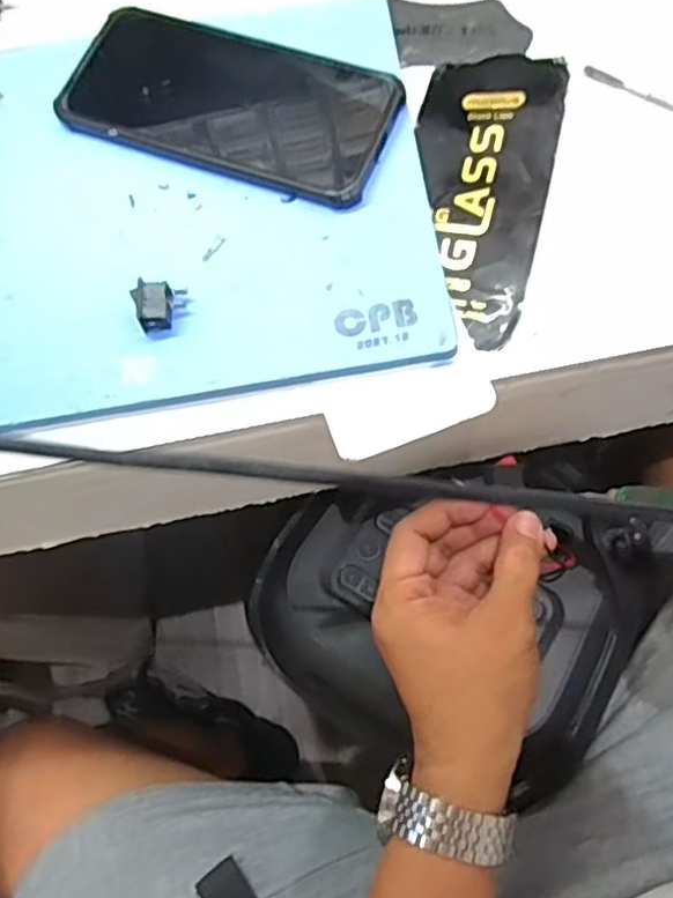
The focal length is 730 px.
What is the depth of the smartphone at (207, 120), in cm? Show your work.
Opposite edges: (82, 58), (384, 147)
Physical size parallel to the image plane ~ 15.7 cm
Size in pixels = sqrt((384 - 82)**2 + (147 - 58)**2) = 315 px
Distance = focal length * physical size / size in pixels = 730 * 15.7 / 315 = 36.4 cm
